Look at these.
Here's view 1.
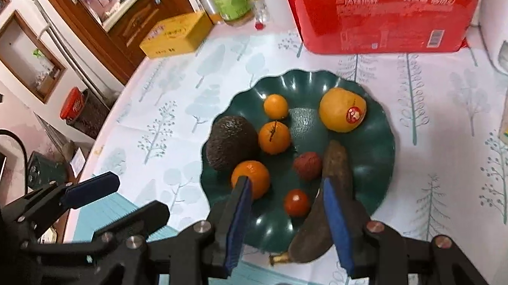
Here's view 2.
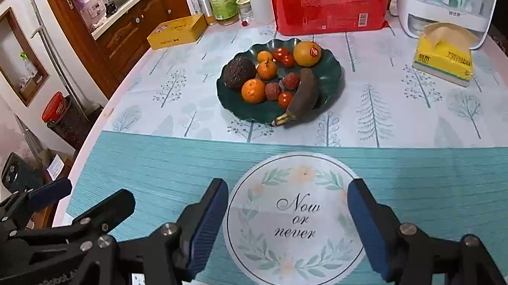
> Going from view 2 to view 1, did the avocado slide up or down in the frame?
down
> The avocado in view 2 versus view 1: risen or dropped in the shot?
risen
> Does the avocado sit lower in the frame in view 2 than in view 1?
no
